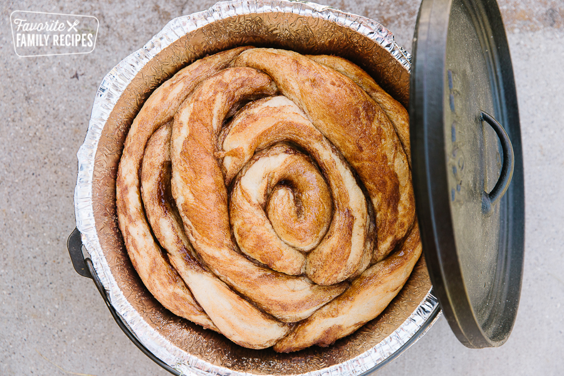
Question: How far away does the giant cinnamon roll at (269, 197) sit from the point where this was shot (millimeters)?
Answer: Roughly 414 millimeters.

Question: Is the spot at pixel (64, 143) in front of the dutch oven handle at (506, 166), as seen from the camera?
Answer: no

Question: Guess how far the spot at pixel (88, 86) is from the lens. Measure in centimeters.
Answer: Approximately 55.2 centimeters.

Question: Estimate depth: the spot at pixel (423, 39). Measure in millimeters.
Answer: 283 millimeters.

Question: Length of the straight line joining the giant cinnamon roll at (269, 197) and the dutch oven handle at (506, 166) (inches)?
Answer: 8.0 inches or so.

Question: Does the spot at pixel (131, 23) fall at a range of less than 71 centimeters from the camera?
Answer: yes

